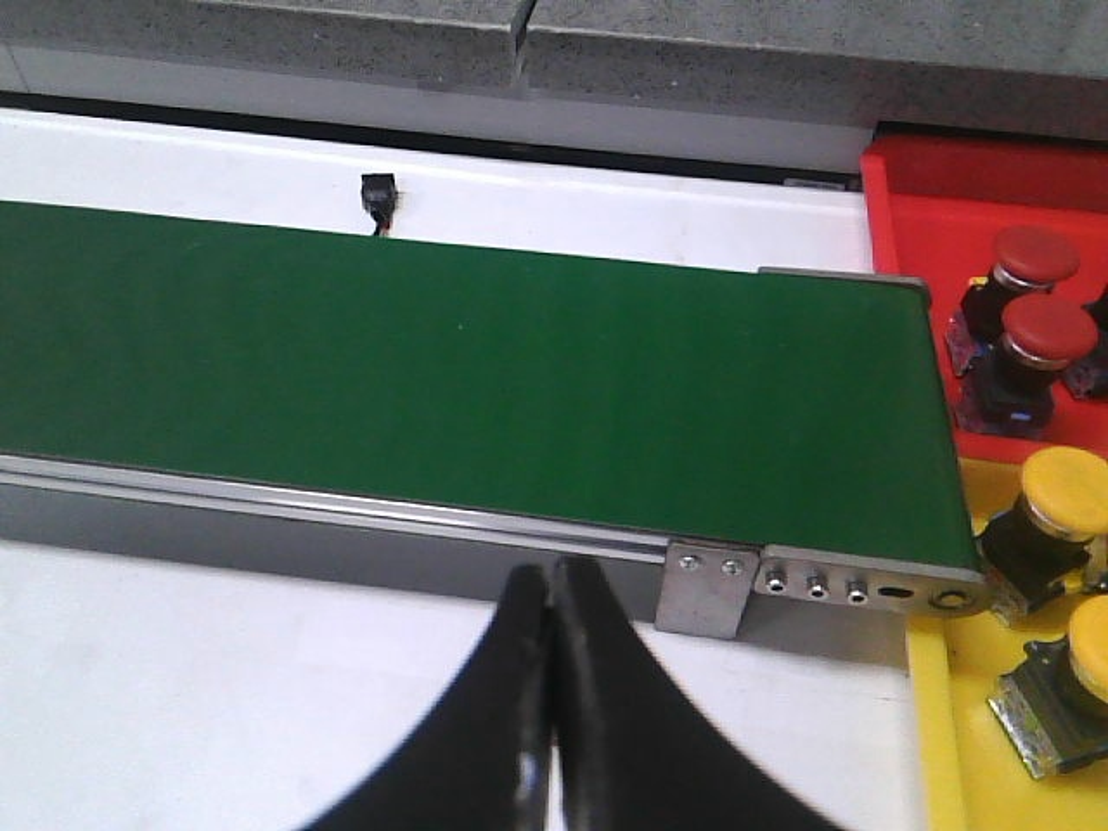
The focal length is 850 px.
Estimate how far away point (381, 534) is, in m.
0.33
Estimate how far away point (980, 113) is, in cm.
49.3
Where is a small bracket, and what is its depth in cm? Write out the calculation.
Location: (705, 579)
Edges: (662, 582), (748, 594)
Apparent size = √((748 - 662)² + (594 - 582)²) = 87 px
Actual size ≈ 3.3 cm
Depth = focal length × actual size / apparent size = 850 × 3.3 / 87 = 32.2 cm
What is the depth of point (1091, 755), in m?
0.30
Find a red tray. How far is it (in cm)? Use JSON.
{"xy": [940, 194], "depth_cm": 54.2}
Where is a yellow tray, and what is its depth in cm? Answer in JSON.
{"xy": [979, 783], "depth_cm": 31.9}
